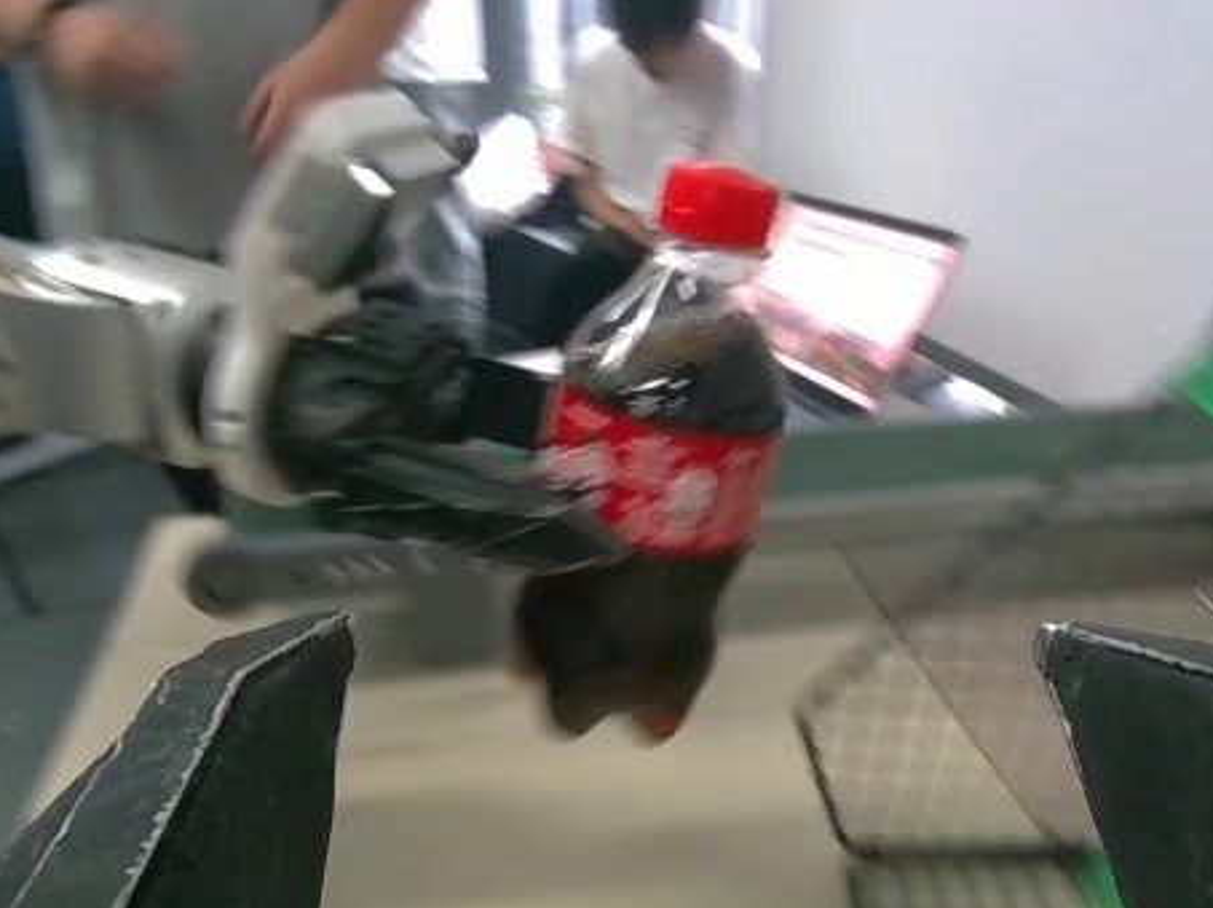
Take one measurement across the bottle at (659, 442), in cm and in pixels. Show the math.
Real size: about 16.3 cm
Endpoints: (588, 731), (728, 169)
Apparent size = sqrt((728 - 588)^2 + (731 - 169)^2) = 579 px
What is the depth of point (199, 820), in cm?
6.6
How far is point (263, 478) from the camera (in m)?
0.30
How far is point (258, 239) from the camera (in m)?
0.30
